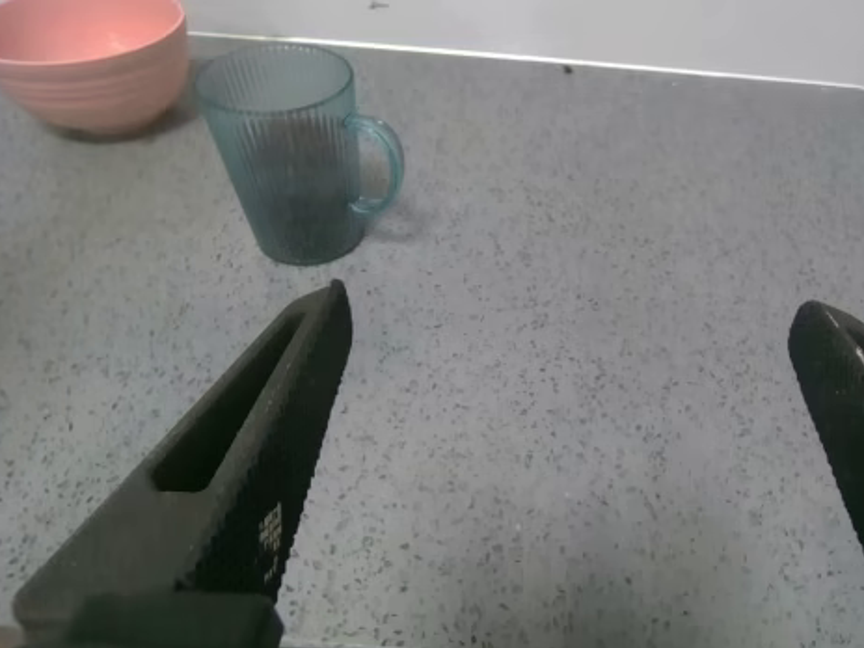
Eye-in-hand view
From the lens, the bowl is about 405 millimeters away.
The longest visible dimension of the cup is 133 millimeters.
The span of the cup from edge to edge is 90 millimeters.
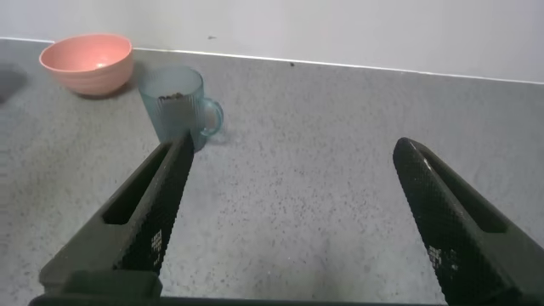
From the lens, the cup is about 350 millimeters away.
